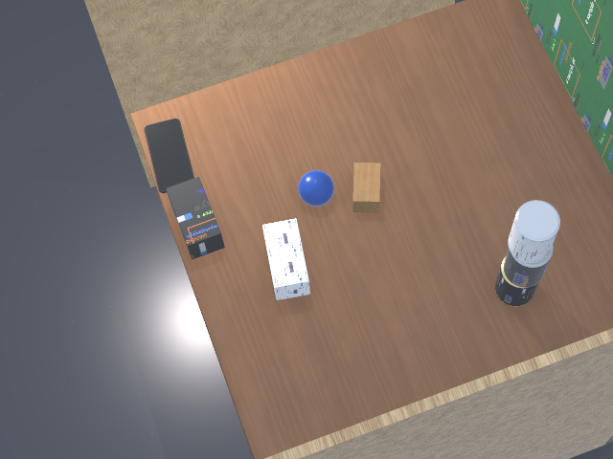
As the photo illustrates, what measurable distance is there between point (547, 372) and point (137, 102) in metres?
1.335

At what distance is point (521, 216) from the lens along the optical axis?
2076 millimetres

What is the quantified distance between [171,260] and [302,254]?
1.100 meters

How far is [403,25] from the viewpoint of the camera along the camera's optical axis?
2605mm

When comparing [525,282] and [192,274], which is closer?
[525,282]

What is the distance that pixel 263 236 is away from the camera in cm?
243.4

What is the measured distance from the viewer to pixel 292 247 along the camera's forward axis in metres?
2.345

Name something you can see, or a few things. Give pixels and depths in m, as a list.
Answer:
- block [366, 187]: 2.407 m
- ball [316, 187]: 2.396 m

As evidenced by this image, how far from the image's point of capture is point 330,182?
7.917 ft

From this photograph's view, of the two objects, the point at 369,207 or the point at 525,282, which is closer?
the point at 525,282

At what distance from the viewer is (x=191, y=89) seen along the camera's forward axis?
3068 mm

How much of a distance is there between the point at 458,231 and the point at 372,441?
0.502 m

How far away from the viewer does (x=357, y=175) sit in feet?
7.931

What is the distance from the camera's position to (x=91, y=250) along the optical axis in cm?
339.8

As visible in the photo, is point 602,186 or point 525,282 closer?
point 525,282

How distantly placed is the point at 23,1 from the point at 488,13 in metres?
1.651

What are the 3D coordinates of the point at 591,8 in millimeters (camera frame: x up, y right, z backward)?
(399, 512, -2260)

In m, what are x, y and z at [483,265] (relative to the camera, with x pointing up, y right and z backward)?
(-0.068, 0.337, -2.397)
